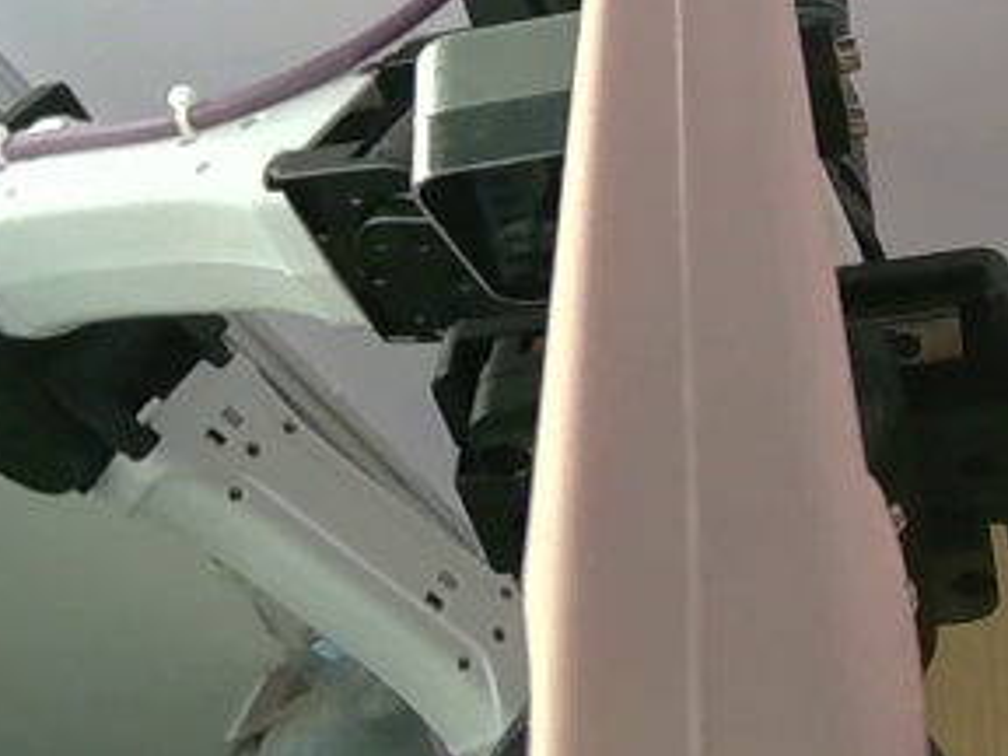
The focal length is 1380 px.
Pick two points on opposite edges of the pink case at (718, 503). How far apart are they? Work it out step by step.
True size ≈ 1.7 cm
Edge pixels: (533, 505), (879, 503)
Size in the image = √((879 − 533)² + (505 − 503)²) = 346 px
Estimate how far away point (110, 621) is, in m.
1.105
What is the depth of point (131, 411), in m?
0.492
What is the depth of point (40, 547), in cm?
107.2
